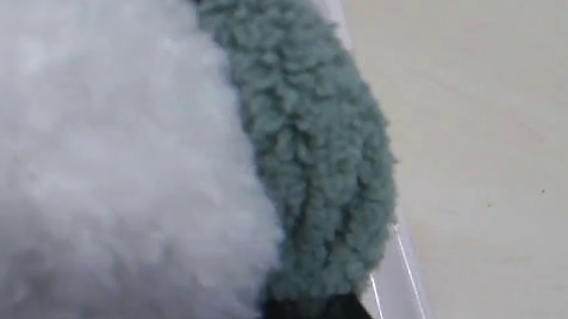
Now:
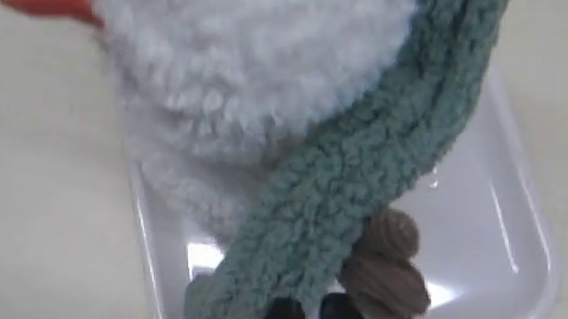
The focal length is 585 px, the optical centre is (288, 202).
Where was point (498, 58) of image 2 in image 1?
[398, 181]
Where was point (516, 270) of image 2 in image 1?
out of view
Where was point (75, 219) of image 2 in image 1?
out of view
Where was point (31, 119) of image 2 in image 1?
out of view
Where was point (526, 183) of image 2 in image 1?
out of view
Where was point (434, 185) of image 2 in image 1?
out of view
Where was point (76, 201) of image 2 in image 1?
out of view
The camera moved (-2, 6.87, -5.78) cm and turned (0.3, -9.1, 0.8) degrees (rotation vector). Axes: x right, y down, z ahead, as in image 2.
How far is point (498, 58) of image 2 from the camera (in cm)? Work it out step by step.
Match in image 1: (398, 181)
Lens distortion: small
With the camera's turn undone = (398, 181) rotated by (-0.3, 9.1, -0.8) degrees = (498, 181)
Disparity in y = 181 − 58 = 123 px
Pixels from centre = 181 − 202 = -21 px
Depth = (focal length × move down − pixels from centre × move ahead) ÷ disparity = (585 × 6.87 − (-21) × (-5.78)) ÷ 123 = (4018.95 − 121.38) ÷ 123 = 3897.57 ÷ 123 = 31.7 cm
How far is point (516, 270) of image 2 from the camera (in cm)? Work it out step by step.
Match in image 1: out of view, so can't triangulate
Estimated depth ≈ 29.6 cm
